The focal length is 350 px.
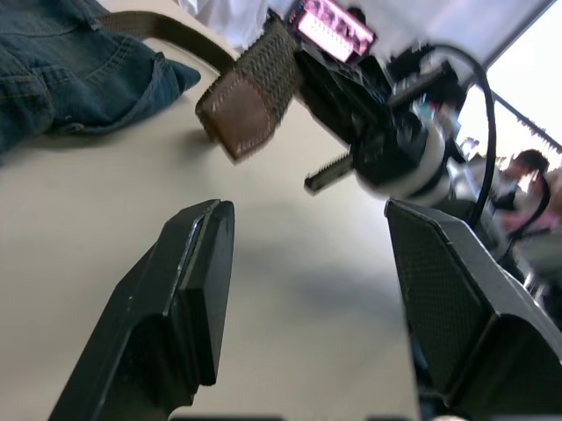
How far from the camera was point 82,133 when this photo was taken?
224 millimetres

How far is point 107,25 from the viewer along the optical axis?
34.4 centimetres

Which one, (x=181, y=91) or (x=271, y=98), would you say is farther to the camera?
(x=181, y=91)

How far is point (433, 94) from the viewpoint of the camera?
0.227 metres

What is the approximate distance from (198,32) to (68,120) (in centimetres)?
30.6

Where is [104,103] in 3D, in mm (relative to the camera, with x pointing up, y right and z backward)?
(78, -128, -250)

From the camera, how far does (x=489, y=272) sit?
62 mm

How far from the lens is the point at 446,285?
0.066 metres

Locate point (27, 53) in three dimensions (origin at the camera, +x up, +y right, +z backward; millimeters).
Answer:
(101, -161, -219)

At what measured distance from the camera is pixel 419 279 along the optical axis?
77 mm

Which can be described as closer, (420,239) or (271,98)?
(420,239)

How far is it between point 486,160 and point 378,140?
0.318 feet

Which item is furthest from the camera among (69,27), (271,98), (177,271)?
(69,27)

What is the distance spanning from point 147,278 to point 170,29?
46.0 cm

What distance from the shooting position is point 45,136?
0.202 metres

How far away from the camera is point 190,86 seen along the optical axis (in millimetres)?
350

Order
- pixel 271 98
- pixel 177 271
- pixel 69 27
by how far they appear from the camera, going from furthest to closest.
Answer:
pixel 69 27
pixel 271 98
pixel 177 271

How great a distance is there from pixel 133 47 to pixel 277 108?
0.656ft

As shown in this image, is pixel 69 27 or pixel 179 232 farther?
pixel 69 27

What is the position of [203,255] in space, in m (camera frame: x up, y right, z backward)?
(-0.009, -0.014, -0.065)

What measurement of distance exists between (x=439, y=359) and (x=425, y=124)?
0.194m

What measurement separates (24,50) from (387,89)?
0.236 meters

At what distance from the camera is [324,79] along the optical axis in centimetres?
20.9
